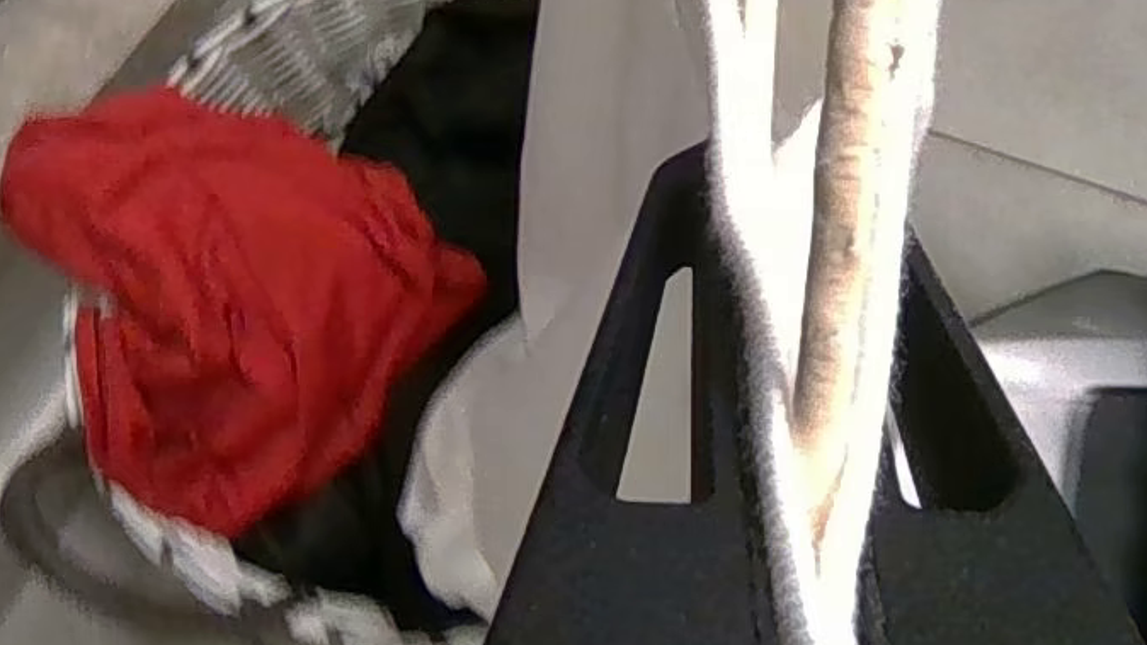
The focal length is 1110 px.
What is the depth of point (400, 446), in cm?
51.1
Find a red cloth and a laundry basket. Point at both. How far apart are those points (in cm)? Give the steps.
Red cloth: at (274, 269), depth ≈ 48.3 cm
Laundry basket: at (296, 57), depth ≈ 62.9 cm
Offset in the image plane ≈ 12.1 cm
Depth offset = 62.9 − 48.3 = 14.6 cm
Total distance = √(offset in the image plane² + depth offset²) = √(12.1² + 14.6²) = 19.0 cm
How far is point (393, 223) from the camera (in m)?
0.51
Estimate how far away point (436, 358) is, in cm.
52.1
